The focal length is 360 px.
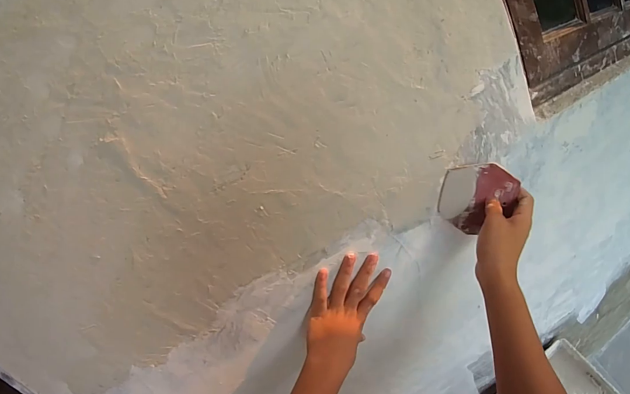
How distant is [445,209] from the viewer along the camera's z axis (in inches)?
17.40

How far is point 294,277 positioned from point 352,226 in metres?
0.10

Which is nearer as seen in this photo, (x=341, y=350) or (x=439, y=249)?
(x=341, y=350)

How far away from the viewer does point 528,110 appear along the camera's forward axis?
41.4 centimetres

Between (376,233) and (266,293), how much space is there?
0.16m

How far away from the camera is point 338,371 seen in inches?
15.43

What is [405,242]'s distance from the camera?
45.7 centimetres

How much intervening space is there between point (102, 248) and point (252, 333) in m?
0.23

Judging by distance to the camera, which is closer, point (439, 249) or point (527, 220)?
point (527, 220)

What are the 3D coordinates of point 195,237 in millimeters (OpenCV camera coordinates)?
(-131, 41, 376)

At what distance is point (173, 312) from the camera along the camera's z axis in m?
0.41

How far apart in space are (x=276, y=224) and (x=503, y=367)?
0.30m

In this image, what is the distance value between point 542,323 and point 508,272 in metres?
0.51

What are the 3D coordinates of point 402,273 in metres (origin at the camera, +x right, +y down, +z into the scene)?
(0.121, 0.105, 0.479)

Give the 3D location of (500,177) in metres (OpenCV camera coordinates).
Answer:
(0.229, -0.030, 0.405)

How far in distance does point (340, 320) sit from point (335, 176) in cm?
18.5

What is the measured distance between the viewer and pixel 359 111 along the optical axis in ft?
1.20

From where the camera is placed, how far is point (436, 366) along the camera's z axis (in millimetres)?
631

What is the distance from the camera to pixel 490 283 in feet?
1.17

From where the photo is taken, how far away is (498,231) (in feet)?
1.17
